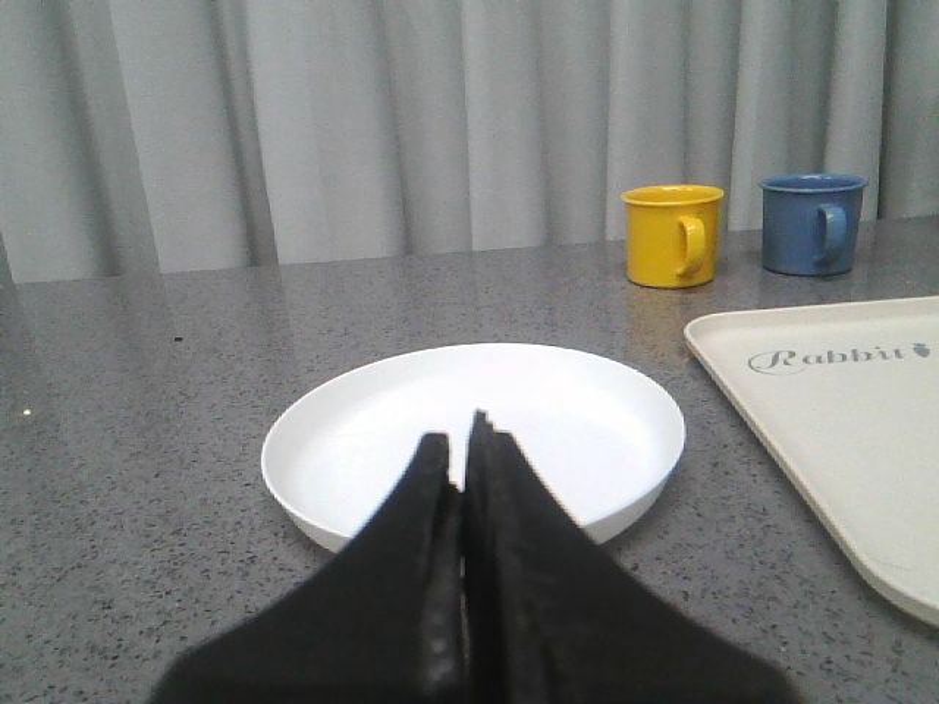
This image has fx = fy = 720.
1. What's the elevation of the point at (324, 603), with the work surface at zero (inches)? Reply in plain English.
It's 4.8 in up.
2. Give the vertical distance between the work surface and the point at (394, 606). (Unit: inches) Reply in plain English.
Its height is 4.7 in.
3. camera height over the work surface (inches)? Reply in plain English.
The camera is at 6.6 in.
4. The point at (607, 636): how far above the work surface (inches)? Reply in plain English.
Its height is 4.7 in.
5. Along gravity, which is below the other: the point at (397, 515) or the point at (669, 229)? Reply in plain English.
It's the point at (669, 229).
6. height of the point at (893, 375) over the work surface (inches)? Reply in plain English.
It's 0.0 in up.
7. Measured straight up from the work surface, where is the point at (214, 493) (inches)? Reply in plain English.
It's 0.0 in up.
